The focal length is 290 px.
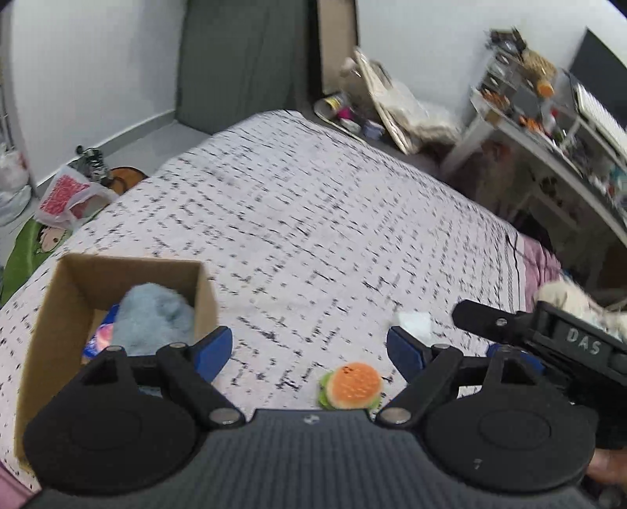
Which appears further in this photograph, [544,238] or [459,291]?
[544,238]

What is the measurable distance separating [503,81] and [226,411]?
3.420 feet

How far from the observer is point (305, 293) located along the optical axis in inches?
13.87

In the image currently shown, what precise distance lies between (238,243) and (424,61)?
3.212 ft

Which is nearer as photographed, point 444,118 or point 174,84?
point 444,118

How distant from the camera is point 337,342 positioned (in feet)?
1.045

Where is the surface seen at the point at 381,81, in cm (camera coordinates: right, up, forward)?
(21.9, 56.6, 77.3)

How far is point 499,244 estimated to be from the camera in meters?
0.538

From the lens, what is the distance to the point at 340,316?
0.341 metres

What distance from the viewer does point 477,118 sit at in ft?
1.808

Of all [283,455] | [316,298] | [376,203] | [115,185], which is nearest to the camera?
[283,455]

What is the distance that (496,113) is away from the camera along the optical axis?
49.5cm

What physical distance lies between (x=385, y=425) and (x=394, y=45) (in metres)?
1.181

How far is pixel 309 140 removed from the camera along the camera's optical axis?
607 millimetres

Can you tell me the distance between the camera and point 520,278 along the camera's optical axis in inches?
19.24

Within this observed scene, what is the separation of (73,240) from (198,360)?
0.363 metres

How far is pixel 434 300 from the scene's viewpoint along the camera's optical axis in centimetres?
37.9

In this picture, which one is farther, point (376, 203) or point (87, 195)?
point (87, 195)

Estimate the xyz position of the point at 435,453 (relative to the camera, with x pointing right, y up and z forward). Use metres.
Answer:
(0.025, -0.039, 0.046)

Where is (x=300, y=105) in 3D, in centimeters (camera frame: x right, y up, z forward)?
(-3.1, 45.5, 76.5)

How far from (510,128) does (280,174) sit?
53.4 centimetres

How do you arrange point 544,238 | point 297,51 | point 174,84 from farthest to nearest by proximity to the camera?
1. point 174,84
2. point 544,238
3. point 297,51

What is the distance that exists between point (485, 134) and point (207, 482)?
766mm
